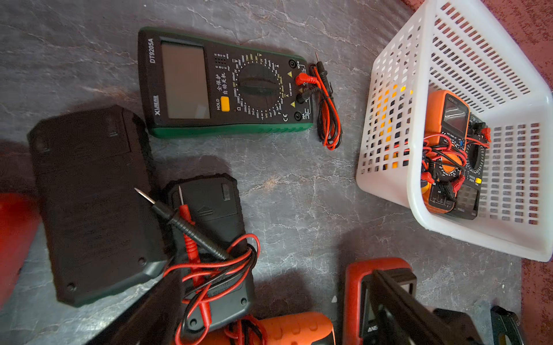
Input: Figure out whether the green meter located at x=223, y=86 lies left or right of the hand. Tell me briefly.
Output: It's left for the green meter located at x=223, y=86.
Input: In order to align with the small black meter located at x=209, y=203, should the arm translate left or right? Tell me briefly.
Output: The answer is left.
Input: Advance the TCP 8 centimeters along its approach direction: would it remain short of the green meter located at x=223, y=86?
Output: Yes
Input: In the wrist cam, what up/down offset separates the end effector's pointing axis from the green meter located at x=223, y=86? Tell me briefly.
Output: 7.2 centimeters up in the wrist view.
